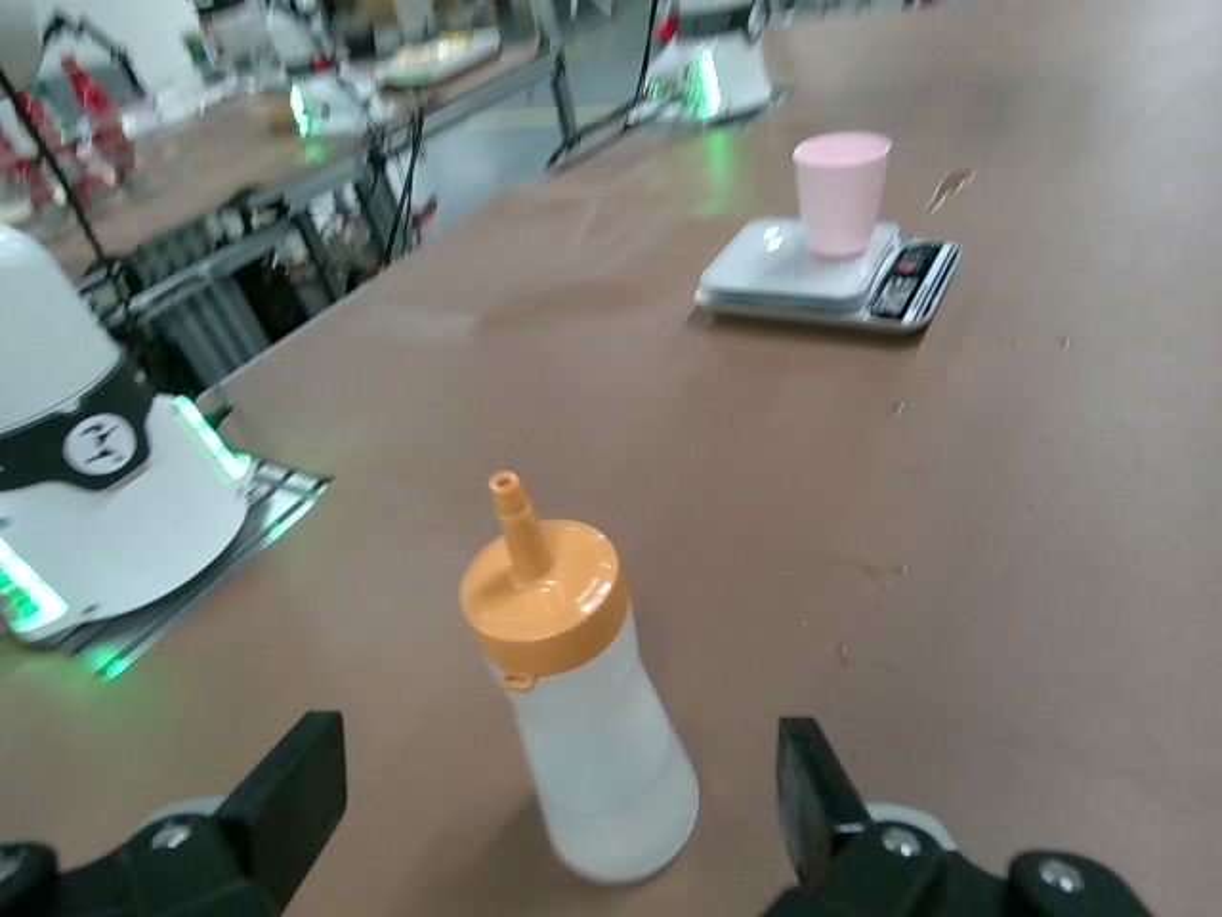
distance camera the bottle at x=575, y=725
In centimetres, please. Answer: 25.3 centimetres
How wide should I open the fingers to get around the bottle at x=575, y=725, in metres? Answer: 0.047 metres
